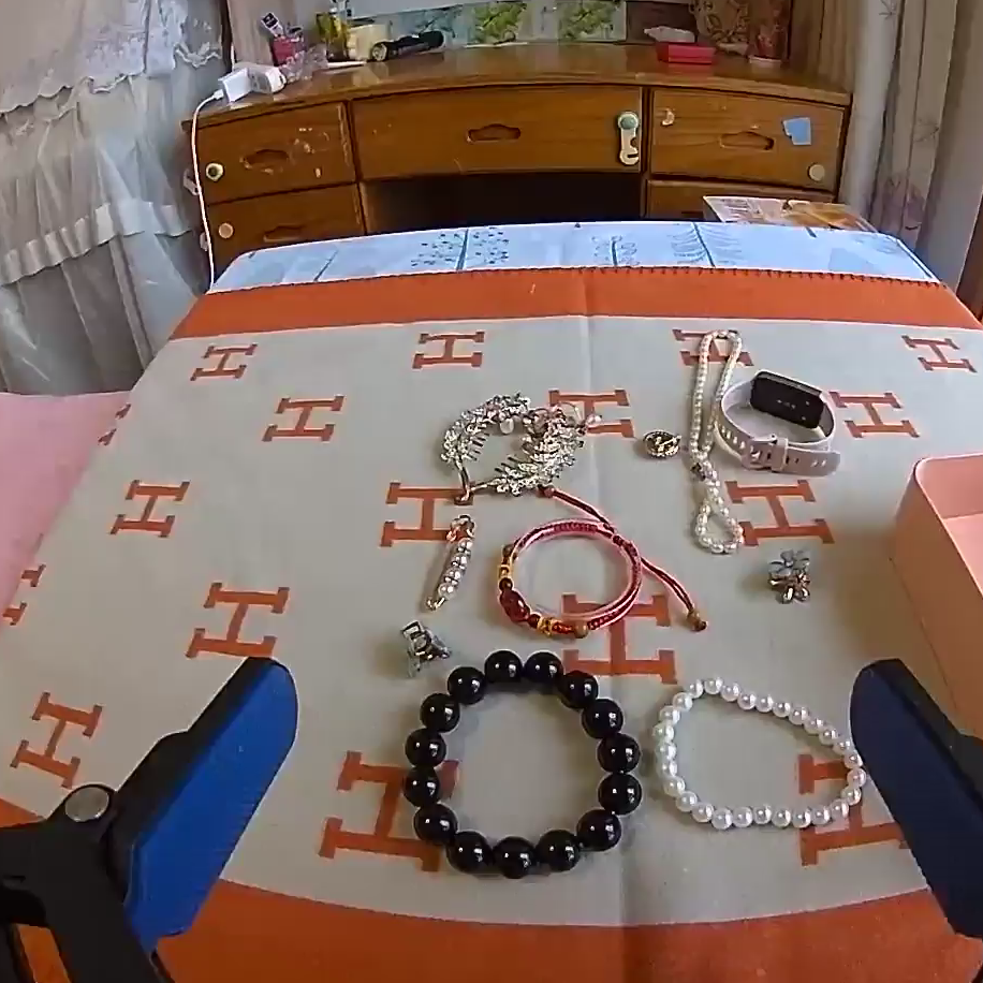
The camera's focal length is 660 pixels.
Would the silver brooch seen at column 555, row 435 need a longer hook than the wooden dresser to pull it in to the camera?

no

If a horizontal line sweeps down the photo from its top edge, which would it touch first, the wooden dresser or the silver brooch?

the wooden dresser

